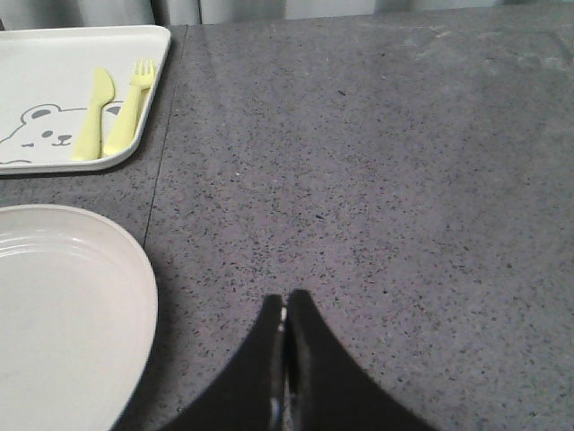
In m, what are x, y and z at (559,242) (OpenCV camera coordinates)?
(0.186, 0.025, 0.301)

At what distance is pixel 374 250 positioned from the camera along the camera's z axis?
0.300 meters

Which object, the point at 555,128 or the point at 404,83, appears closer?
the point at 555,128

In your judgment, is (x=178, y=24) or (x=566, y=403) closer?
(x=566, y=403)

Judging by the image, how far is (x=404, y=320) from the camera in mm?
261

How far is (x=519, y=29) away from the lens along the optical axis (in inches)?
21.69

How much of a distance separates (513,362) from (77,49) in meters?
0.536

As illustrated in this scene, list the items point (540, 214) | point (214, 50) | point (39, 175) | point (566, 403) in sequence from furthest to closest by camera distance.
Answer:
1. point (214, 50)
2. point (39, 175)
3. point (540, 214)
4. point (566, 403)

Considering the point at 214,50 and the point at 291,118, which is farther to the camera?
the point at 214,50

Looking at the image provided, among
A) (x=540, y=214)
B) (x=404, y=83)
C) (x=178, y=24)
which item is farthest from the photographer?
(x=178, y=24)

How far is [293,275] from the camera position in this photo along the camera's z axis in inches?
11.25

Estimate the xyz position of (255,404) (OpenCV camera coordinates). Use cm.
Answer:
(-0.4, 3.0, 6.7)

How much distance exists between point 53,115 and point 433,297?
1.226ft

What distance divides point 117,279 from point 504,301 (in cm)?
23.8

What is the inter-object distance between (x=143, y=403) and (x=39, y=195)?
7.90 inches

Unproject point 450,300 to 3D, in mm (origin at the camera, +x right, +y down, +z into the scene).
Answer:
(101, 58, 270)

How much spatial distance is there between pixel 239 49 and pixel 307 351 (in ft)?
1.624

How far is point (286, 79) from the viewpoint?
1.556ft

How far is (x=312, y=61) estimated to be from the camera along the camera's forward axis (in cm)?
50.2

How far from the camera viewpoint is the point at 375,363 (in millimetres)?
242

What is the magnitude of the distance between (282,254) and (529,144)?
0.794ft

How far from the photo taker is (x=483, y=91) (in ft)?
1.467

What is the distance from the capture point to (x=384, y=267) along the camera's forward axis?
0.947 ft
